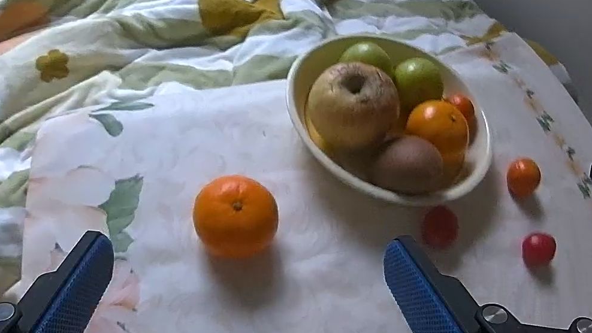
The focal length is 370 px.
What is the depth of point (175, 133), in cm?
32.1
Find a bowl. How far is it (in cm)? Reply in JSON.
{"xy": [307, 67], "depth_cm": 34.2}
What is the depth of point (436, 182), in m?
0.241
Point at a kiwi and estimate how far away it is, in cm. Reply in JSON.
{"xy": [407, 165], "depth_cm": 24.3}
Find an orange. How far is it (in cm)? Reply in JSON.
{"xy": [234, 211], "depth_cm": 23.0}
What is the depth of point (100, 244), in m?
0.106
